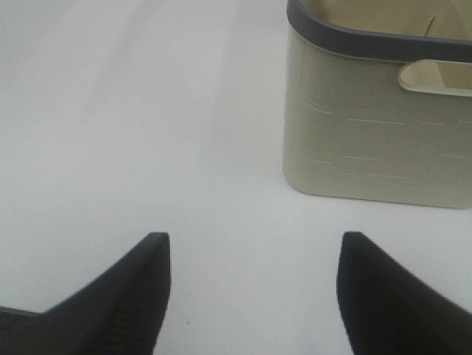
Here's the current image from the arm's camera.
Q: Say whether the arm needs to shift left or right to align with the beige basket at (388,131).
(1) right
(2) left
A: 1
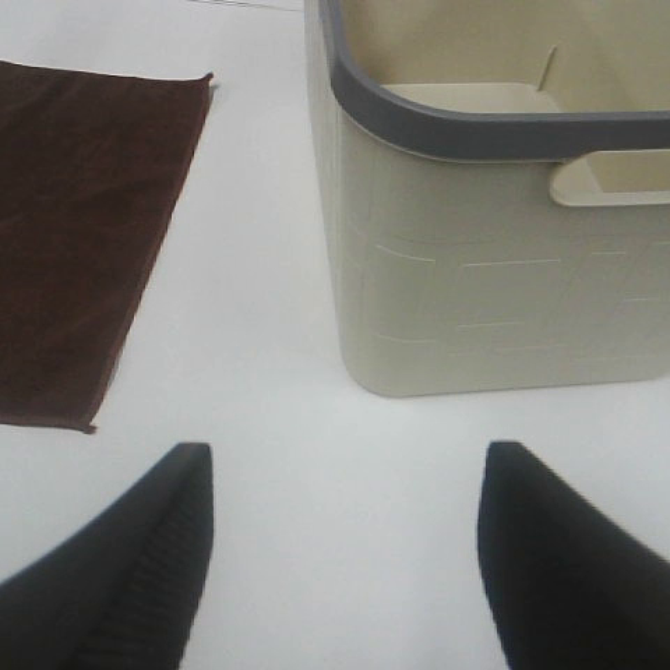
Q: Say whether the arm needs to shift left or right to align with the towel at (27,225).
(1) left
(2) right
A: 1
